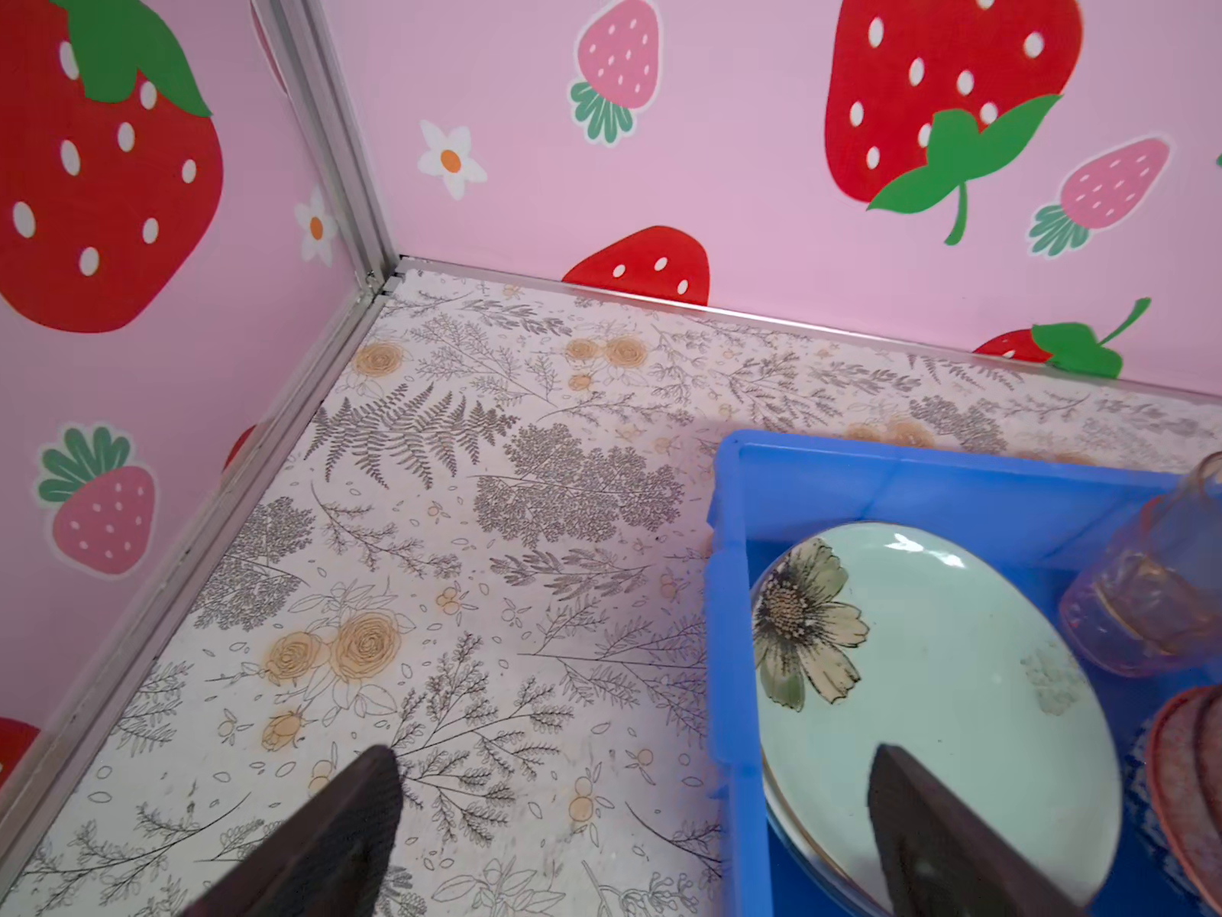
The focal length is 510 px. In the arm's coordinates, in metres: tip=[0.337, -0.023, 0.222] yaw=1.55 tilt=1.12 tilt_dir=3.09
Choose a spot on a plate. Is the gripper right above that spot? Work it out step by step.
Plate: at (951, 659)
Spot straight below the gripper: (608, 861)
Error right in the picture ~ 0.202 m
Error up in the picture ~ 0.090 m
Picture right, in the arm's axes = (cos(yaw), sin(yaw)) = (cos(1.55), sin(1.55)) = (0.021, 1.000)
Picture up, in the arm's axes = (-sin(yaw), cos(yaw)) = (-1.000, 0.021)
Move = error right * picture right + error up * picture up = 0.202 * (0.021, 1.000) + 0.090 * (-1.000, 0.021) = (-0.086, 0.204) m
Goal = tip + move = (0.337, -0.023) + (-0.086, 0.204) = (0.251, 0.181) m
Length of the move = sqrt((-0.086)**2 + 0.204**2) = 0.221 m
Lined up (within 0.02 m)? 0.221 >= 0.02, so no
